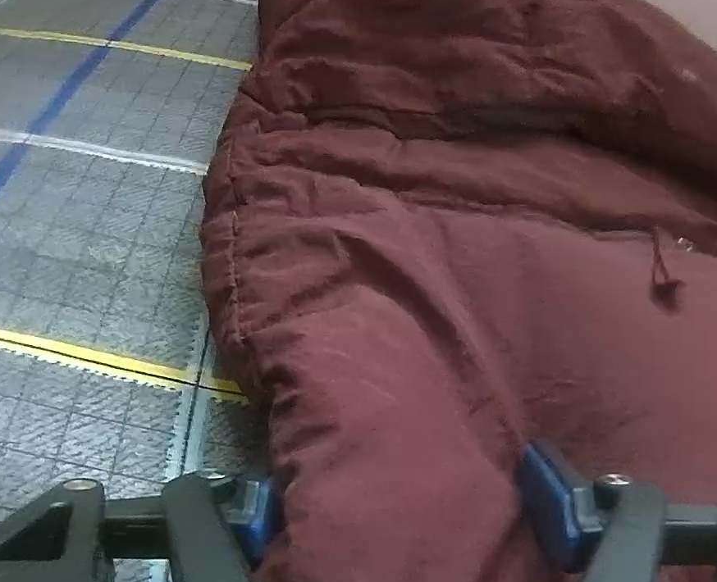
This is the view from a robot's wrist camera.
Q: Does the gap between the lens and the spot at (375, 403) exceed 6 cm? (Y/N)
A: Y.
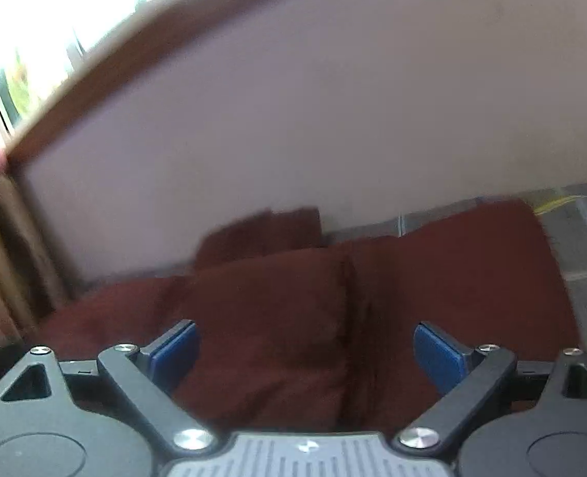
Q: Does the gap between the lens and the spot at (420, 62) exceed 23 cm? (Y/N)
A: Y.
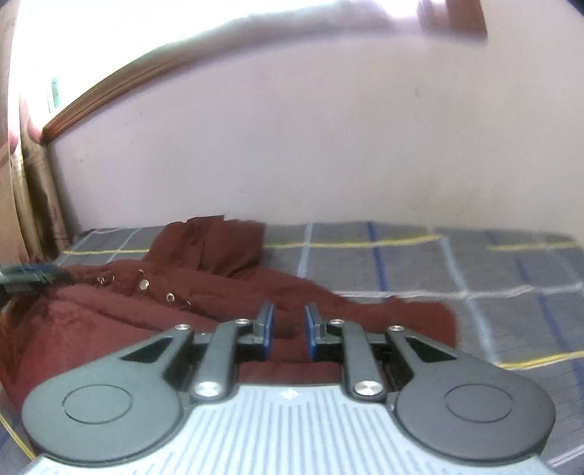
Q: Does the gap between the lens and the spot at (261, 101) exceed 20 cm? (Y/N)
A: Y.
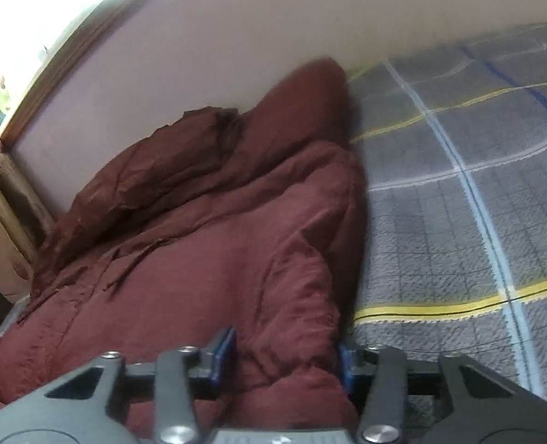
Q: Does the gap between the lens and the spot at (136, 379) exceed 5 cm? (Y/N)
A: Y.
